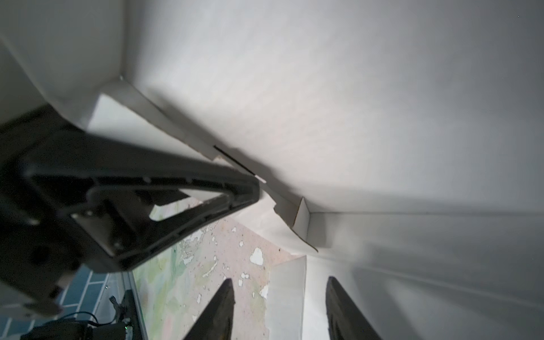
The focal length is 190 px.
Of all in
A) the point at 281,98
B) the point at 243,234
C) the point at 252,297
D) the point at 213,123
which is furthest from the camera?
the point at 243,234

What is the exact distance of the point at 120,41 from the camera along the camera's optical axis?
60mm

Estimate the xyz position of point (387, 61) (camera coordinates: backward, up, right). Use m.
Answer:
(-0.045, 0.026, 0.026)

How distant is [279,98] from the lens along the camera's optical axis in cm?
6.0

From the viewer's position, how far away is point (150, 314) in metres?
0.359

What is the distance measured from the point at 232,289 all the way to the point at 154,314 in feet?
1.222

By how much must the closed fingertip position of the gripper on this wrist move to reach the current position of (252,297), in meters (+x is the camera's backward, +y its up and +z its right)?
(-0.113, -0.070, -0.026)

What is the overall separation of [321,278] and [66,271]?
0.518 feet

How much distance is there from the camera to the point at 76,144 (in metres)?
0.069

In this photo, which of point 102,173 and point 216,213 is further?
point 216,213

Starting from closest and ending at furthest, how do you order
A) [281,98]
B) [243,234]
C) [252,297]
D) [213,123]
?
[281,98]
[213,123]
[252,297]
[243,234]

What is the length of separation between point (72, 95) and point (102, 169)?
0.082ft

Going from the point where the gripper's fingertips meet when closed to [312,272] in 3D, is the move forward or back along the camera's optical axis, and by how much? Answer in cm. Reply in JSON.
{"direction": "forward", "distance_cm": 7.4}

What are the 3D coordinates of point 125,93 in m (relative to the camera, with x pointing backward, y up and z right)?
(-0.073, 0.030, -0.057)

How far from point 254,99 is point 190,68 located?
0.022 metres

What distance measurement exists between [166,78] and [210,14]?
0.031 metres

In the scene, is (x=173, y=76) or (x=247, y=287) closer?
(x=173, y=76)

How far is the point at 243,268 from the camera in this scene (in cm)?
22.6

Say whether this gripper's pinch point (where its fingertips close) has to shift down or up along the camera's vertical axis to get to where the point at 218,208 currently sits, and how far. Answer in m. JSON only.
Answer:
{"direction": "up", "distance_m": 0.036}

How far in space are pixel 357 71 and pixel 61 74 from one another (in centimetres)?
8.6

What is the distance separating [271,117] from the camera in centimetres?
6.8

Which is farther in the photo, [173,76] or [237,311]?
[237,311]

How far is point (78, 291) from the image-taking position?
570 millimetres

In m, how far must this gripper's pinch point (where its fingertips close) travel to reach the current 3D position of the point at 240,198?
0.044

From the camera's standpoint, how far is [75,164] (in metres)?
0.064

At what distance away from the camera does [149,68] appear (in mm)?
67

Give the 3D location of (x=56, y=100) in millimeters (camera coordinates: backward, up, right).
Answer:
(-63, 24, -73)
